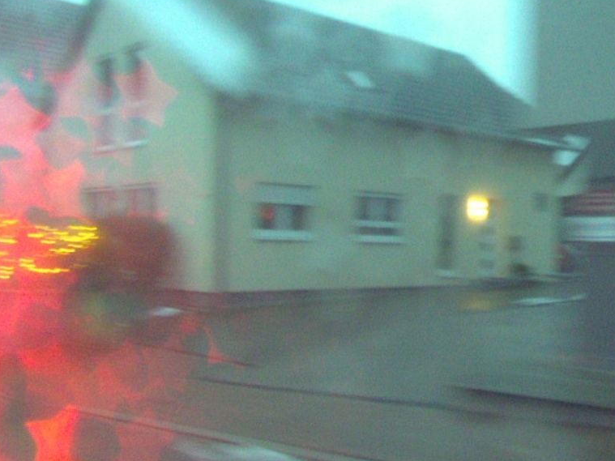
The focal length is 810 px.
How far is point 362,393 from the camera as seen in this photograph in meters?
9.07

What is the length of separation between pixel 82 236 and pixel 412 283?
26.5 feet

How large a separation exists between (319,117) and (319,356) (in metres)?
7.56

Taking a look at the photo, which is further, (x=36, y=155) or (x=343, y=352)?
(x=36, y=155)

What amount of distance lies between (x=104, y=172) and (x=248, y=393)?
37.0 ft

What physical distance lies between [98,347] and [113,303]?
5.04 ft

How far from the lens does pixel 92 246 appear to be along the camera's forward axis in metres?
15.5

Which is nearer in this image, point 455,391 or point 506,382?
point 506,382

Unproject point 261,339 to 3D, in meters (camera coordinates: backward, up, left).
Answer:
(-13.16, -1.71, 0.72)

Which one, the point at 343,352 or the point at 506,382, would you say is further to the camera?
the point at 343,352

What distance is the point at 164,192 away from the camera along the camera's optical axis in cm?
1741

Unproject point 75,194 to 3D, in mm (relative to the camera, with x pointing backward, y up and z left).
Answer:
(-20773, 840, 5677)

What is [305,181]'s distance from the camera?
17614 mm

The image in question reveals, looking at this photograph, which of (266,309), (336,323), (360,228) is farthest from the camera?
(360,228)

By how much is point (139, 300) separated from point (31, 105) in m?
9.13

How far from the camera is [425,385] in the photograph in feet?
28.9

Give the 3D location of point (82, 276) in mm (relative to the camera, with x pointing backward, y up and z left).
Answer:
(-15520, -852, 4142)

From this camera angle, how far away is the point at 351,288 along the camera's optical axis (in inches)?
725

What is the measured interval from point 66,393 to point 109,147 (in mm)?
9738

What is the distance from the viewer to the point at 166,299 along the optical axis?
16528 millimetres

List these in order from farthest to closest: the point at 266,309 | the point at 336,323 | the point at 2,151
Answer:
the point at 2,151 → the point at 266,309 → the point at 336,323

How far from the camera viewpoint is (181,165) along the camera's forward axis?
1688 cm

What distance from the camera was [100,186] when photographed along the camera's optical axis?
1981cm
